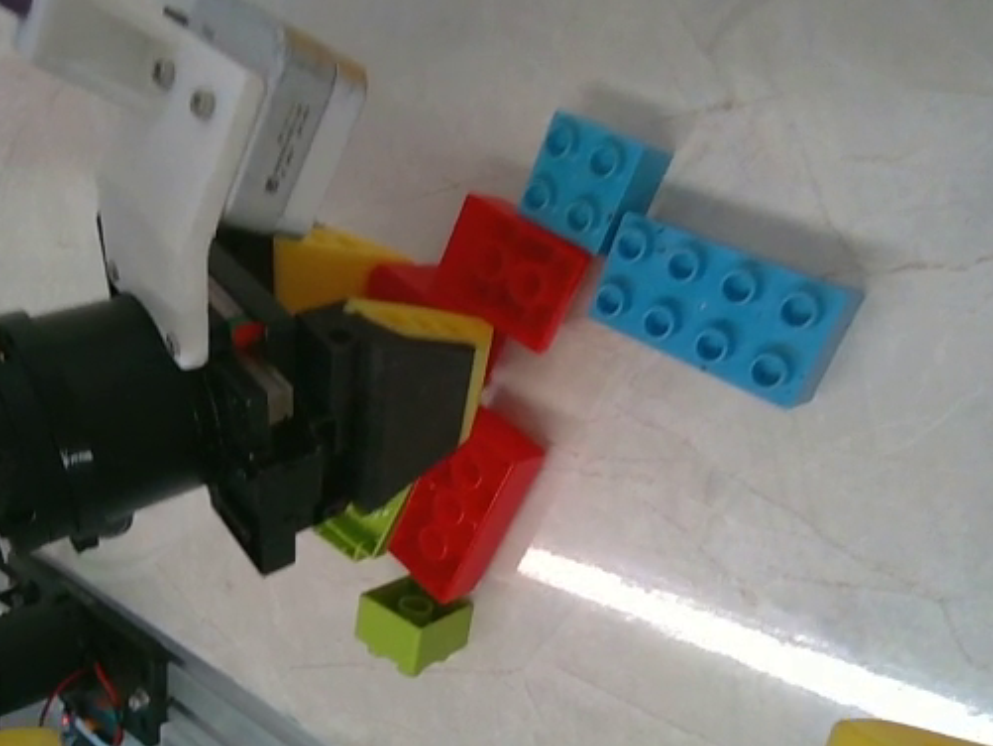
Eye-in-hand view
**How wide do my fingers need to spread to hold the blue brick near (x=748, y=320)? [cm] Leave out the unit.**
3.1

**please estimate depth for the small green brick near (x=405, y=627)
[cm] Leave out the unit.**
28.1

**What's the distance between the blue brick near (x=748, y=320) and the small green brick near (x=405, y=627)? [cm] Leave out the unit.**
15.5

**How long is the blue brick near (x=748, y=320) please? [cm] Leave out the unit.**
6.4

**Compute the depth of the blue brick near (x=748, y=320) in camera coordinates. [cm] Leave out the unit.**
19.9

